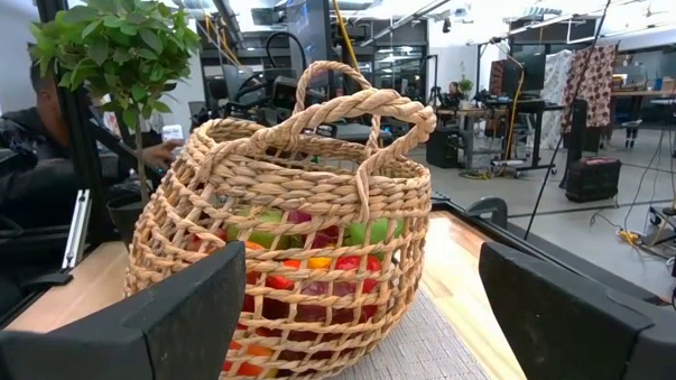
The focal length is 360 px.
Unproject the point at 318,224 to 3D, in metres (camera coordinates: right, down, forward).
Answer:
(-0.014, 0.026, 0.272)

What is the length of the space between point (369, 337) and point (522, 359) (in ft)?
0.762

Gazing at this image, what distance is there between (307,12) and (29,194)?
2.918 feet

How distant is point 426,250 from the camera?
0.614m

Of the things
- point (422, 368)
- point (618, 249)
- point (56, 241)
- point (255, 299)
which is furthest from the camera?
point (618, 249)

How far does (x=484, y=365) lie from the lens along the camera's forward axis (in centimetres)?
35.1

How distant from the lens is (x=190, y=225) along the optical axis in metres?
0.267

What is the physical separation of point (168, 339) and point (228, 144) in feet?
0.725

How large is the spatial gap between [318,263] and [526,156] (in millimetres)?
5267

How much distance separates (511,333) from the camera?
0.092 metres

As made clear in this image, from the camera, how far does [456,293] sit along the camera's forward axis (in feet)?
1.578

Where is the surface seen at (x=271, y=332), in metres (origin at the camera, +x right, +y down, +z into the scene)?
(-0.050, 0.107, 0.270)

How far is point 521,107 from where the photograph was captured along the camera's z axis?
175.97 inches

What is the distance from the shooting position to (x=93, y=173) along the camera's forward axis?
0.668 m

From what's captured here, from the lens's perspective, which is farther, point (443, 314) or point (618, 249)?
point (618, 249)

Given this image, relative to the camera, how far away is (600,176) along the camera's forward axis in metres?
3.548

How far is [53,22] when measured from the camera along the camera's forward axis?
528mm

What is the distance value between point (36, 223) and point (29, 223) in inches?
0.52

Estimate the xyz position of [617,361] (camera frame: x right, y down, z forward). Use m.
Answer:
(0.048, 0.030, 0.062)

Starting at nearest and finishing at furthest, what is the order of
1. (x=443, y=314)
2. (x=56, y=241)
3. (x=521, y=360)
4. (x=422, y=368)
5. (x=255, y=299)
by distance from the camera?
1. (x=521, y=360)
2. (x=255, y=299)
3. (x=422, y=368)
4. (x=443, y=314)
5. (x=56, y=241)

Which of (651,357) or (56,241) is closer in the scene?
(651,357)

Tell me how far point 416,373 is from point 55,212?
2.709ft

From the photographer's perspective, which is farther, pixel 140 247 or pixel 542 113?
pixel 542 113
